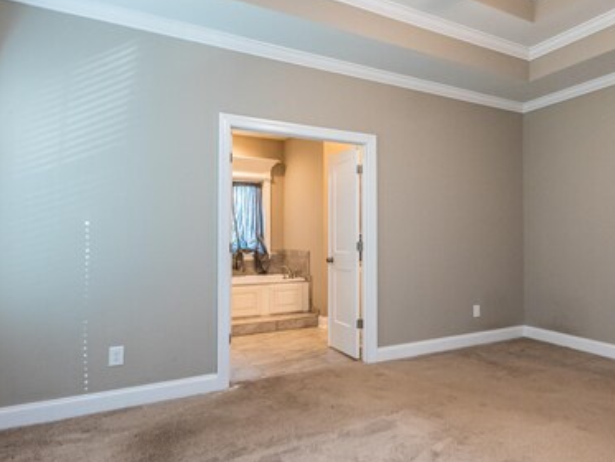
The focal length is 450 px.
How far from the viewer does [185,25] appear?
3.53 meters

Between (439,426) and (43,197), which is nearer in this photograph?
(439,426)

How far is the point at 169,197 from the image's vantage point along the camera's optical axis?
11.5 ft

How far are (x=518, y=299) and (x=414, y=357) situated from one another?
154cm

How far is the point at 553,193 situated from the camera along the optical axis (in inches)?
176

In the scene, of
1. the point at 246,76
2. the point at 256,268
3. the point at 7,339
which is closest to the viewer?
the point at 7,339

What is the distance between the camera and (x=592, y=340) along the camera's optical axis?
155 inches

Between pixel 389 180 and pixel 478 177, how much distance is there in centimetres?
113

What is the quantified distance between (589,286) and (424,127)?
2311 millimetres

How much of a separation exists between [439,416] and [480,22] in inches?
125

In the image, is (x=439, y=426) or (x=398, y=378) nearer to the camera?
(x=439, y=426)

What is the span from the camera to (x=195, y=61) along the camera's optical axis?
3.61 m

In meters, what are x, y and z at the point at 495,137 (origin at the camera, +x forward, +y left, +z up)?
(4.70, -2.12, 1.05)

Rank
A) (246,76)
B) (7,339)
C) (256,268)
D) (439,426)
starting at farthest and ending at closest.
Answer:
(256,268) → (246,76) → (7,339) → (439,426)

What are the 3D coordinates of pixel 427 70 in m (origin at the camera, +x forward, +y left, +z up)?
(3.99, -1.13, 1.48)

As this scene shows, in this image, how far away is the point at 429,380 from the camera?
3.50 m

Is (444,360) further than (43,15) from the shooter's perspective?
Yes

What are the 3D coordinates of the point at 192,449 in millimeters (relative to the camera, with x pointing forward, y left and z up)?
(2590, 600, -1204)

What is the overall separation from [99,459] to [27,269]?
1.30 meters

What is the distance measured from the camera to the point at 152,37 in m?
3.51

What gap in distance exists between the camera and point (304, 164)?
668 cm

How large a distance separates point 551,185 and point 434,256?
156 centimetres

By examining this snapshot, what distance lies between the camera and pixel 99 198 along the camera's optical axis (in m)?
3.33
